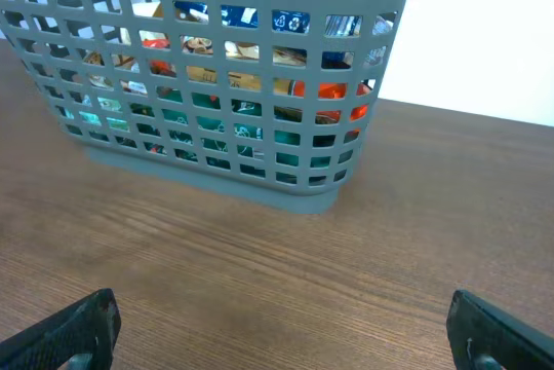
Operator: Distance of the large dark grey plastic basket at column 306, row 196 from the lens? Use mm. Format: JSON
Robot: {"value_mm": 338}
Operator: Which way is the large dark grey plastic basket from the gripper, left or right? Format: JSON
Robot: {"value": "right"}
